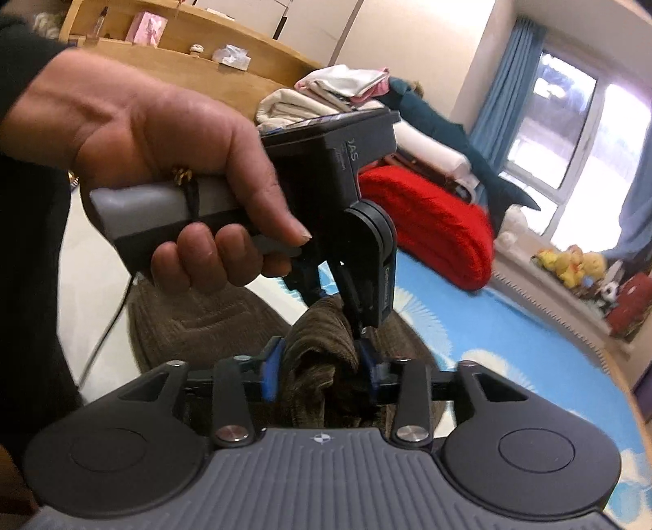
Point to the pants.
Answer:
[321, 347]

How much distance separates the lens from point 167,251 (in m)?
0.153

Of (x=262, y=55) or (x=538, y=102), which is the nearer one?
(x=262, y=55)

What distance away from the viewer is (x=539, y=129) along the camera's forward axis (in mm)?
1764

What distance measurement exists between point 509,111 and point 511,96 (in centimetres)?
13.0

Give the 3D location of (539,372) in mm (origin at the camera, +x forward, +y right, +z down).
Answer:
(713, 629, 282)

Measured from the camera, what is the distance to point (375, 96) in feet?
3.933

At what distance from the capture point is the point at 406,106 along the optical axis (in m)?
1.188

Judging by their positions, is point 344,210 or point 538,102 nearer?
point 344,210

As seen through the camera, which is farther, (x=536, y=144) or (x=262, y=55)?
(x=536, y=144)

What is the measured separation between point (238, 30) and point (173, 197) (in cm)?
137.1

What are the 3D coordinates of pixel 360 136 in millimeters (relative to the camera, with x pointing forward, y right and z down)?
(174, 21, -86)

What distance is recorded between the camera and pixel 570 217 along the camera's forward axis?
5.734 ft

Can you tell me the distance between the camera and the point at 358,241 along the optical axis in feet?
0.596

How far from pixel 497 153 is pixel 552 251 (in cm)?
82.5

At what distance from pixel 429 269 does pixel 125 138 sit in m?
1.072

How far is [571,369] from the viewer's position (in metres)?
0.795

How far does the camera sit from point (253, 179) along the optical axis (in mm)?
154
